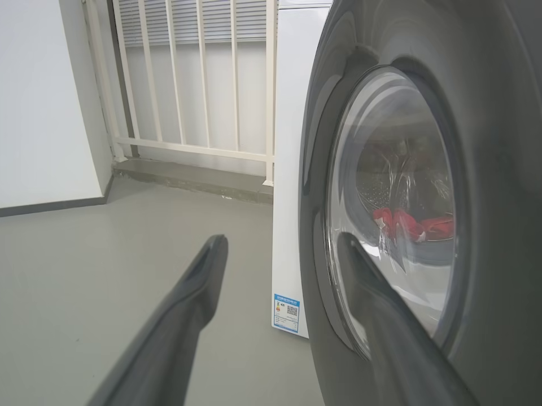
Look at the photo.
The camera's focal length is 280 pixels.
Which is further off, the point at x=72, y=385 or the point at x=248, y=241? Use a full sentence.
Out of the point at x=72, y=385 and the point at x=248, y=241, the one further from the camera is the point at x=248, y=241.
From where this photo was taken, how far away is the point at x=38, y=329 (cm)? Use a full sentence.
The camera is separated from the point at x=38, y=329 by 71.3 cm.
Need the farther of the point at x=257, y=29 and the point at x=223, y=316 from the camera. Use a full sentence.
Between the point at x=257, y=29 and the point at x=223, y=316, the one lying at greater depth is the point at x=257, y=29.
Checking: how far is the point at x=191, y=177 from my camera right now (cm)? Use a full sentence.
The estimated depth of the point at x=191, y=177 from the camera is 146.6 cm.
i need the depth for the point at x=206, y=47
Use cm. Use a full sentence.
The depth of the point at x=206, y=47 is 120.4 cm.
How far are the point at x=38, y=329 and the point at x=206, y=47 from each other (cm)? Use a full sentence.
The actual distance between the point at x=38, y=329 and the point at x=206, y=47 is close to 118.3 cm.
